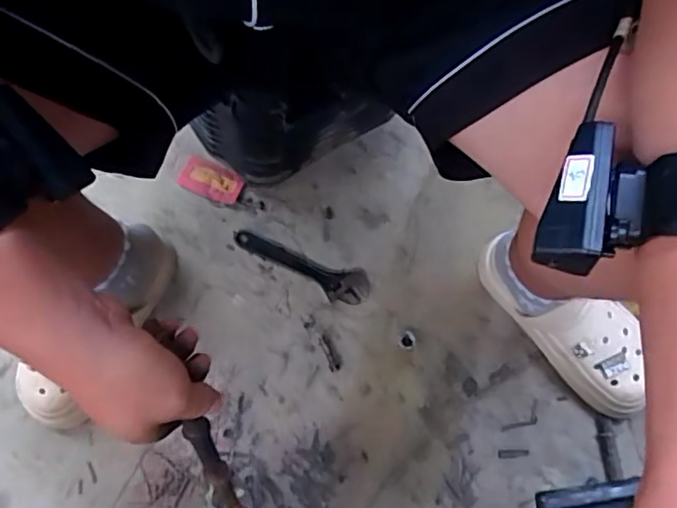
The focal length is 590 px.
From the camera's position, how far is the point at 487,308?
81.7 centimetres

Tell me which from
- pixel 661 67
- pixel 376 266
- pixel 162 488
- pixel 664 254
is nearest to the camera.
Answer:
pixel 664 254

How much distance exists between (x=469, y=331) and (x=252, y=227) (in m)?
0.332

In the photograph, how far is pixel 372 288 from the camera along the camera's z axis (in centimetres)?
81.8

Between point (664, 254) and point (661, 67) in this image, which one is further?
point (661, 67)

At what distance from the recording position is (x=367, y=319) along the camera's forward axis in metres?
0.802

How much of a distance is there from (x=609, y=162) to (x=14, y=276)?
300 millimetres

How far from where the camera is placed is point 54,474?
0.740 m

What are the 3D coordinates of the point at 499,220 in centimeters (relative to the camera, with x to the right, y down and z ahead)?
(22.5, -4.7, 83.1)

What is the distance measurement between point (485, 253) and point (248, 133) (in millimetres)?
355

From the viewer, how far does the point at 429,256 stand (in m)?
0.831

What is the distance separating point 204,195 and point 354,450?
0.403 meters

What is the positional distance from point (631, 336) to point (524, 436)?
0.605ft

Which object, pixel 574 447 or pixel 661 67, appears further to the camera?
pixel 574 447

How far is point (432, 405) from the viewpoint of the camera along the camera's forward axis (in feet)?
2.555

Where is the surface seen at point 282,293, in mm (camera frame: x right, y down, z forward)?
(-77, 54, 815)

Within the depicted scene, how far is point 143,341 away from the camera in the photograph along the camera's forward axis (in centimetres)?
35.4

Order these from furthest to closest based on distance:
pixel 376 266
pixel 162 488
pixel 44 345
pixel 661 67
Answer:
pixel 376 266, pixel 162 488, pixel 44 345, pixel 661 67

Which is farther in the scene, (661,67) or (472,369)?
(472,369)

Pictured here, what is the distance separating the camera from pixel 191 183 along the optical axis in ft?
2.766

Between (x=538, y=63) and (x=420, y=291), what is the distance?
1.479 feet

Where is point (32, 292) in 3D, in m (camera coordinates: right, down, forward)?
(-0.160, 0.020, 0.312)

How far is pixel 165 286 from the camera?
798 millimetres
